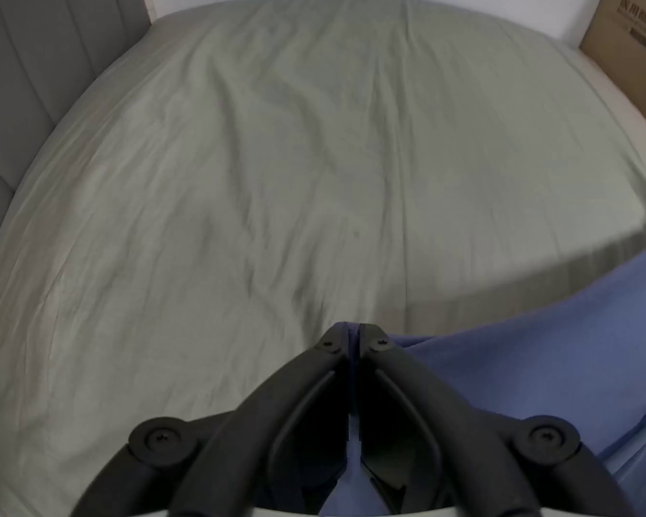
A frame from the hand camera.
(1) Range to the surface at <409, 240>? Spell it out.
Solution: One hundred ninety-eight millimetres.
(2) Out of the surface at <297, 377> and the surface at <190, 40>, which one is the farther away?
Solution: The surface at <190, 40>.
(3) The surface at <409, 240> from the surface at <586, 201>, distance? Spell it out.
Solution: Two hundred thirty-seven millimetres.
